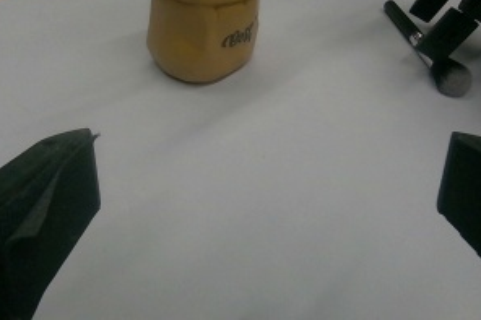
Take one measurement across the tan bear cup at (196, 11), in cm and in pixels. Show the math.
True span ≈ 7.3 cm
Edges: (152, 8), (257, 16)
Span in the image = √((257 - 152)² + (16 - 8)²) = 105 px
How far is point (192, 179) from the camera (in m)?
0.19
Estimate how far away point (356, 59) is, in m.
0.30
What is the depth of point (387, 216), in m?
0.18
